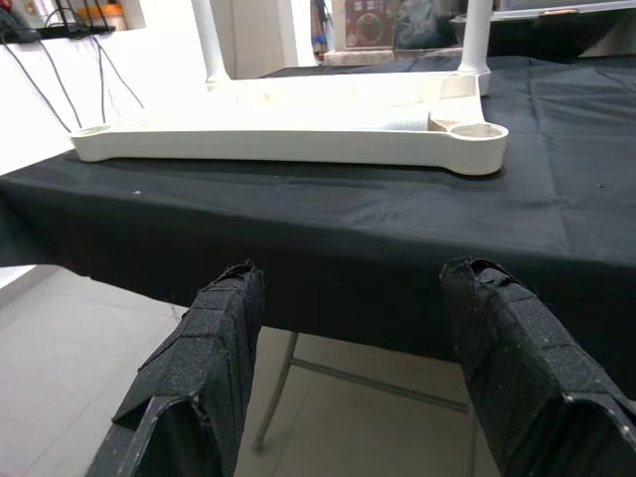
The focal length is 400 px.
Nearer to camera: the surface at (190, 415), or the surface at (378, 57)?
The surface at (190, 415).
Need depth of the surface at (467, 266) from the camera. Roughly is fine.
9 cm.
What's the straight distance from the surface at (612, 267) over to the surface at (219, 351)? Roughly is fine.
27 cm.
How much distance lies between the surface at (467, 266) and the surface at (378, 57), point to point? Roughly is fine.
141 cm.
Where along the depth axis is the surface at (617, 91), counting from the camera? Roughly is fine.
61 cm.
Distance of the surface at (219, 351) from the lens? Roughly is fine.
7 cm.
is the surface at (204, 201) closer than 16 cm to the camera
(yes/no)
No.
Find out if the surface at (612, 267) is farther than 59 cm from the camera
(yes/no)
No.
